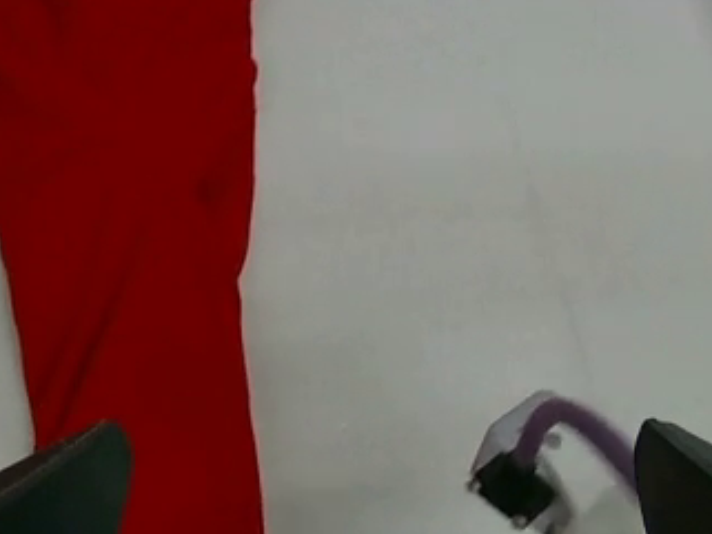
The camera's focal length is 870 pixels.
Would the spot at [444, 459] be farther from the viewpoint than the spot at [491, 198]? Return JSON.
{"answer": false}
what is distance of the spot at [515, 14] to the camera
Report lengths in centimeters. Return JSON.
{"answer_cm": 68.7}
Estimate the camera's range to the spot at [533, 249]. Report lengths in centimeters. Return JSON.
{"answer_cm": 60.1}
